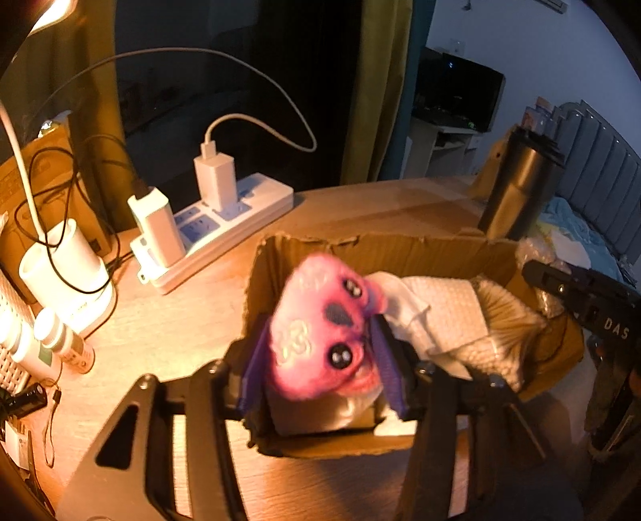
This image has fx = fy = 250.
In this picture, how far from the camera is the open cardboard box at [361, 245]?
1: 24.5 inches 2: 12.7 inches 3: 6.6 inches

3

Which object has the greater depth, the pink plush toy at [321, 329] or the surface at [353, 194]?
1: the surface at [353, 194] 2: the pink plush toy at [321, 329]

1

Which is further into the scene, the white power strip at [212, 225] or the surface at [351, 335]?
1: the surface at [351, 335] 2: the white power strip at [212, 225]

2

